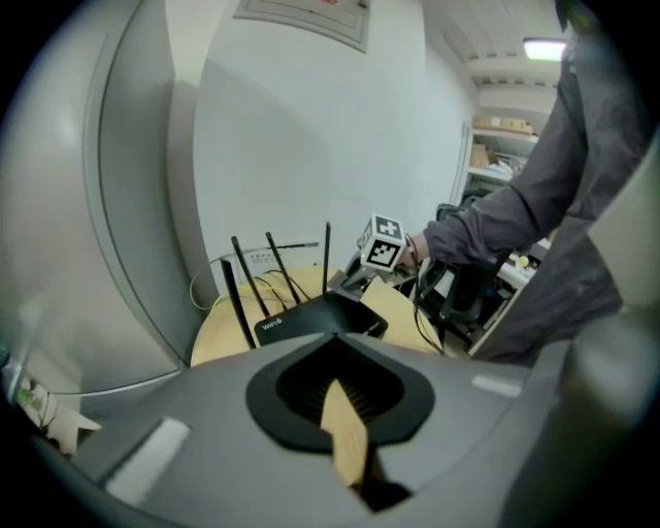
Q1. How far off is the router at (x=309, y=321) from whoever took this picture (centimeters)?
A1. About 31.6 cm

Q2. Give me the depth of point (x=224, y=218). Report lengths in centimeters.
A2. About 41.2 cm

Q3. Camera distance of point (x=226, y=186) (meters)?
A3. About 0.374 m

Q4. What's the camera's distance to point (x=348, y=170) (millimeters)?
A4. About 527 mm

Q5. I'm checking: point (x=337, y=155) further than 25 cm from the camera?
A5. Yep

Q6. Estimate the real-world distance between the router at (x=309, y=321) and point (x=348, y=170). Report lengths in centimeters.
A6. About 52.3 cm

